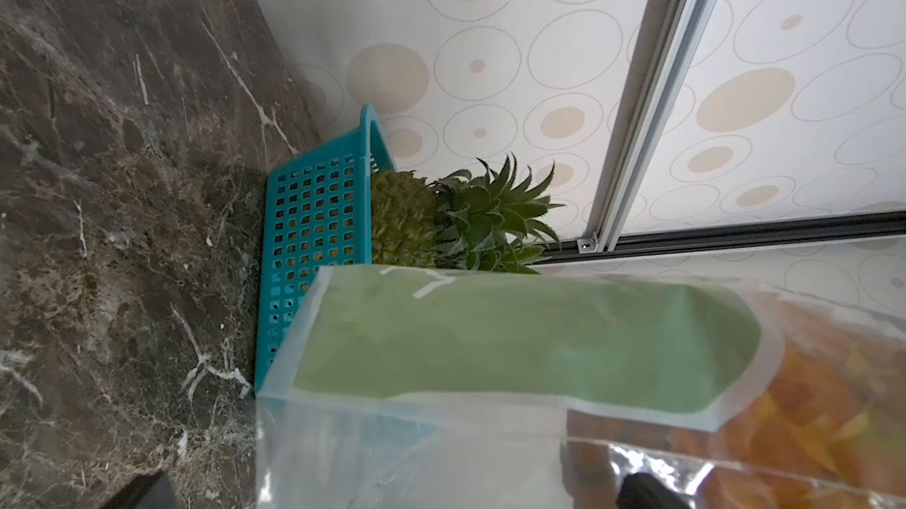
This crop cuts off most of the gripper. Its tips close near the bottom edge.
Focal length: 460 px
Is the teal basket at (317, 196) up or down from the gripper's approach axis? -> Down.
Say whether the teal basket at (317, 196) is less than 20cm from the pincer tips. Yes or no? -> No.
